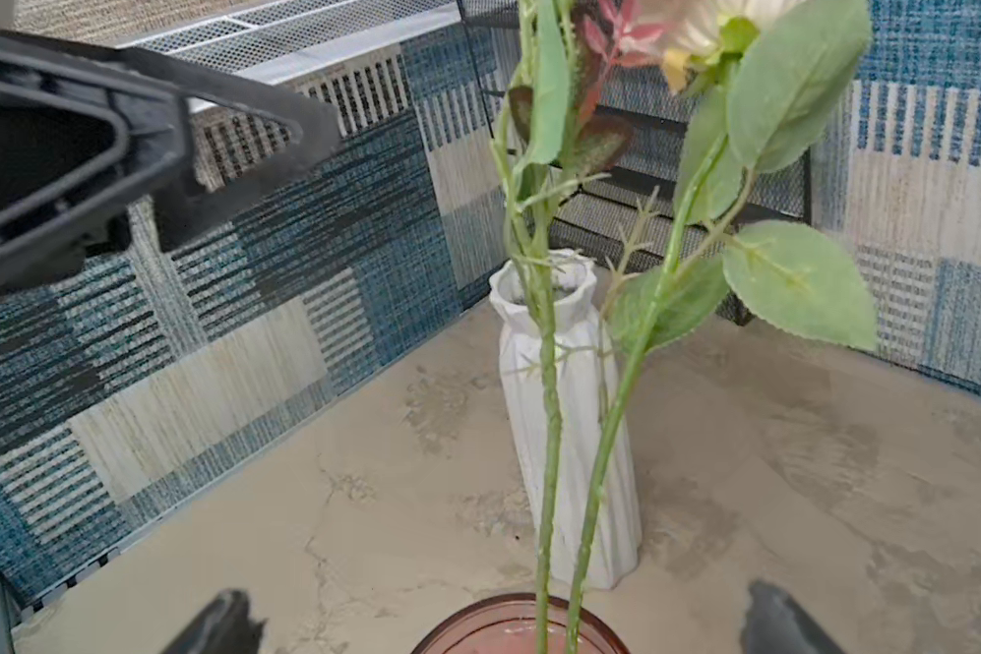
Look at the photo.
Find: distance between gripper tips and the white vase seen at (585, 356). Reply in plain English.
Straight-line range from the fingertips to the white vase seen at (585, 356): 33 centimeters.
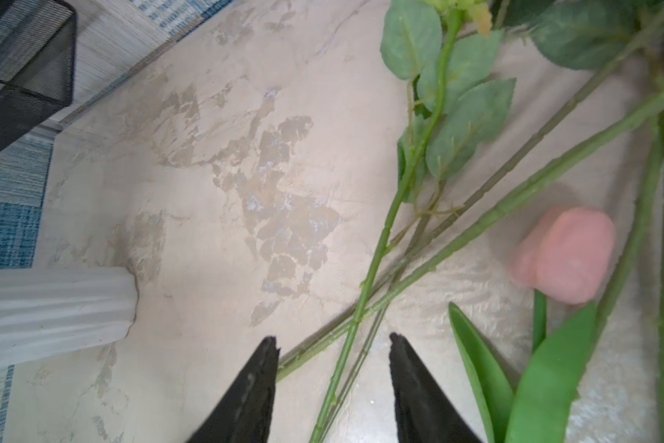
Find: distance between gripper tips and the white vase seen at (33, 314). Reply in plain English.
Straight-line range from the fingertips to the white vase seen at (33, 314): 31 centimeters.
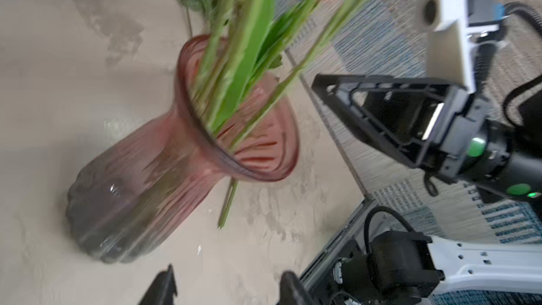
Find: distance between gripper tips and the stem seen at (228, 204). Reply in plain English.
Straight-line range from the fingertips to the stem seen at (228, 204): 33 centimeters.
